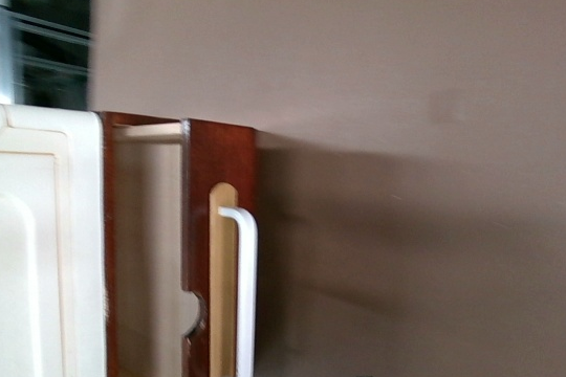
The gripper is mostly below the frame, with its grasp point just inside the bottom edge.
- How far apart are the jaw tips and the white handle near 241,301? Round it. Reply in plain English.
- roughly 7 in
